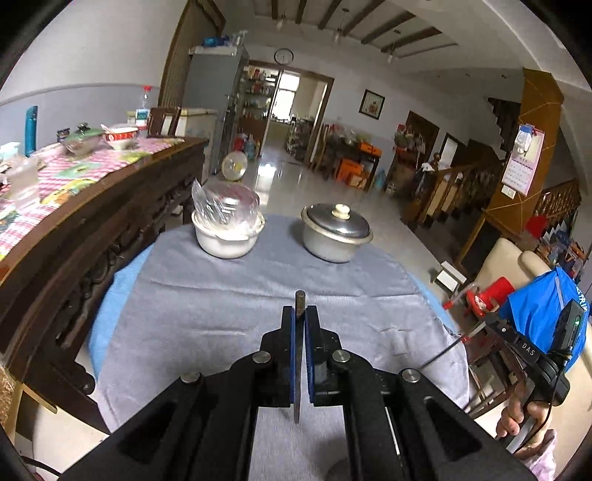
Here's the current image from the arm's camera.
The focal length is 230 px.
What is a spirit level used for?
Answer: It checks whether a surface is perfectly horizontal or vertical.
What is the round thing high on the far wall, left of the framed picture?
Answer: A wall clock
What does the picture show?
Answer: A black gripper holds a thin stick over a grey cloth with a lidded pot and a white bowl on it, in a home with a staircase and a long wooden table.
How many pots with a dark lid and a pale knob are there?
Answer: Just one
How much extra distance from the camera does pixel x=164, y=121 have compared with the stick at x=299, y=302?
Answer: 88.2cm.
